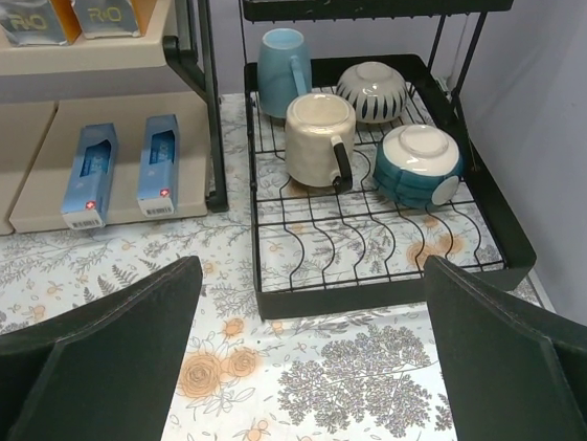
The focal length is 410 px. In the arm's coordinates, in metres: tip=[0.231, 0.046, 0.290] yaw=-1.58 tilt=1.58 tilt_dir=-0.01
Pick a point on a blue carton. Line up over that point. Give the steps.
Blue carton: at (85, 205)
Spot straight below the gripper: (309, 439)
Offset right in the image ≈ -0.249 m
Offset up in the image ≈ 0.215 m
Image right, in the arm's axes = (cos(yaw), sin(yaw)) = (cos(-1.58), sin(-1.58)) = (-0.009, -1.000)
Image up, in the arm's axes = (-sin(yaw), cos(yaw)) = (1.000, -0.009)
Move = offset right · image right + offset up · image up = -0.249 · (-0.009, -1.000) + 0.215 · (1.000, -0.009) = (0.217, 0.247) m
New position = tip + move = (0.231, 0.046) + (0.217, 0.247) = (0.448, 0.293) m
Length of the move = √(0.217² + 0.247²) = 0.329 m
Already lined up (within 0.02 m)? 0.329 ≥ 0.02, so no
